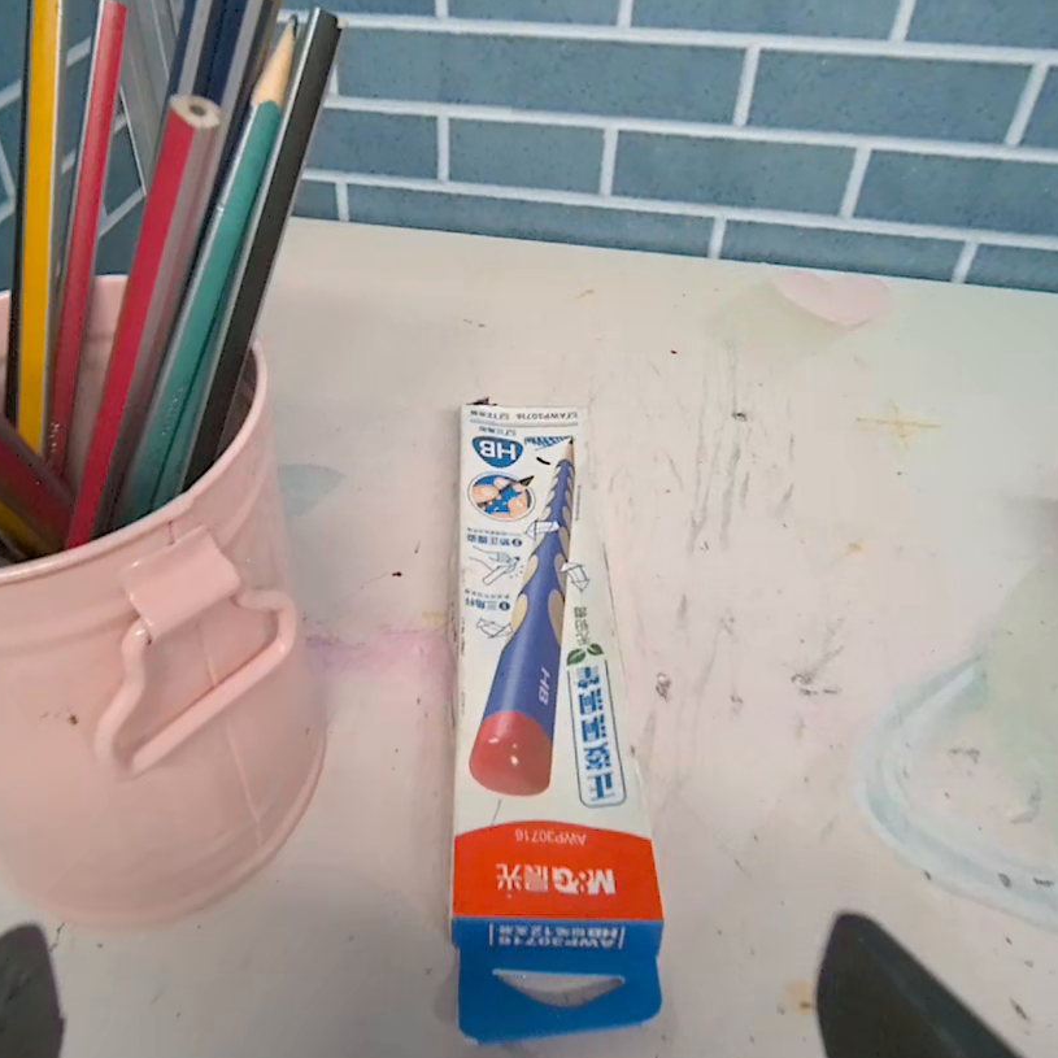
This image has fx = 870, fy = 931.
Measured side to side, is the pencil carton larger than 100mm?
No
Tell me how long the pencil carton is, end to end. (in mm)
Approx. 192mm
